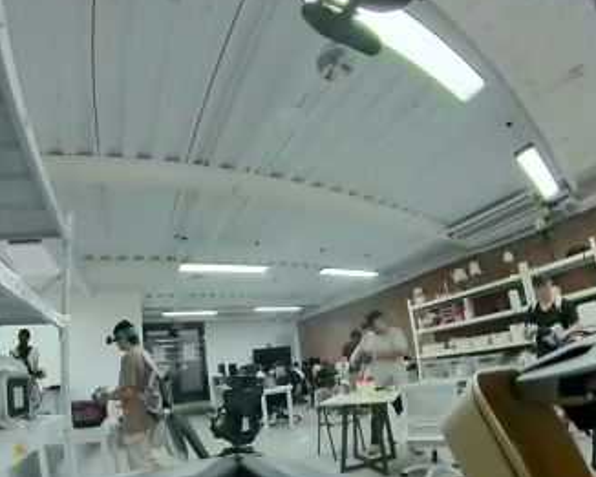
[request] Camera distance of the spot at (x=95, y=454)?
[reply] about 2.29 m
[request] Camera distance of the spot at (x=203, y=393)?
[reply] about 4.25 m
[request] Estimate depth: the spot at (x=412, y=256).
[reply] about 5.05 m
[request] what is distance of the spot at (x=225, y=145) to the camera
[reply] about 2.21 m
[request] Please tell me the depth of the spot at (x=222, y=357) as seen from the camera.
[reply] about 4.66 m
